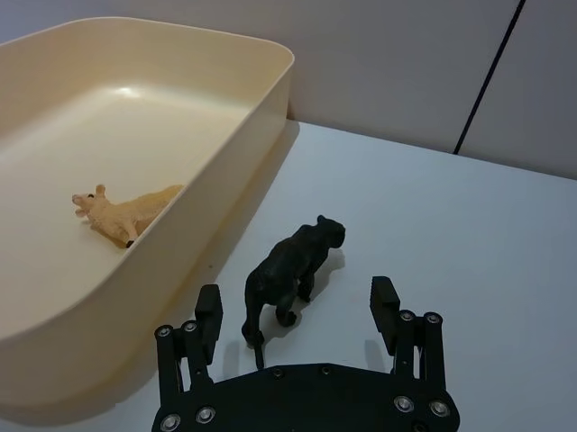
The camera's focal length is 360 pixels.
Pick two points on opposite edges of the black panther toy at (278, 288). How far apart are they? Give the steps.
Actual span ~ 9.0 cm
Opposite edges: (244, 338), (327, 219)
Apparent span = sqrt((327 - 244)**2 + (338 - 219)**2) = 145 px
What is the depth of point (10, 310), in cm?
22.1
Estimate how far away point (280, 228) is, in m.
0.285
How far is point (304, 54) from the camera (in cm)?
36.8
